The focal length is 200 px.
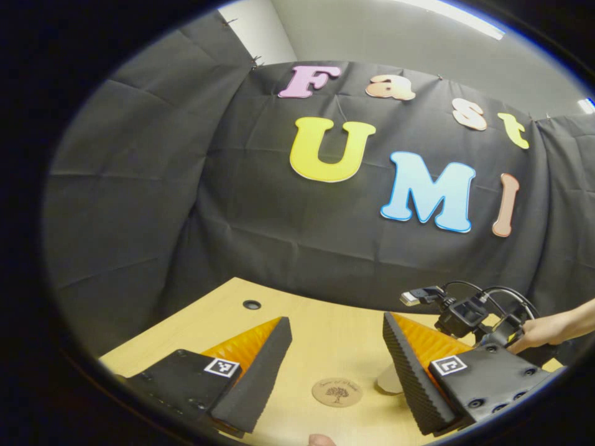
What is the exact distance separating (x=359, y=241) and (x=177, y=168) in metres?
0.934

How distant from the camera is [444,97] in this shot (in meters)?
0.657

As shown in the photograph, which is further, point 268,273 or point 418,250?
point 268,273

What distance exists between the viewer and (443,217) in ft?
2.140

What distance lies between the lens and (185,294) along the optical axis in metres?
0.960

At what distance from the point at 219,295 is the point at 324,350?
0.389 metres

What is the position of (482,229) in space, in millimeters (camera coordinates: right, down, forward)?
(799, 28, 588)

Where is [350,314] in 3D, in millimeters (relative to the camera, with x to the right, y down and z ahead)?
(177, 374, 622)

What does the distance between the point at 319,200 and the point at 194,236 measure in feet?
2.196

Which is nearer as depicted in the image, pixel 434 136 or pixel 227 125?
pixel 434 136

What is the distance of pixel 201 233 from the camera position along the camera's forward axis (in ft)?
3.059

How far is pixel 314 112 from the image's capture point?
2.760 feet

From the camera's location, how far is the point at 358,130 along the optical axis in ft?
2.532

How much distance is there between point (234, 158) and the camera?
35.72 inches

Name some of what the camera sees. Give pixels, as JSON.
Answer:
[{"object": "round brown coaster", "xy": [337, 392]}]

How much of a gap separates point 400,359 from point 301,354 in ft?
1.286

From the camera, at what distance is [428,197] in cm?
67.5

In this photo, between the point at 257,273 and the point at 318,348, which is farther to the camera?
the point at 257,273
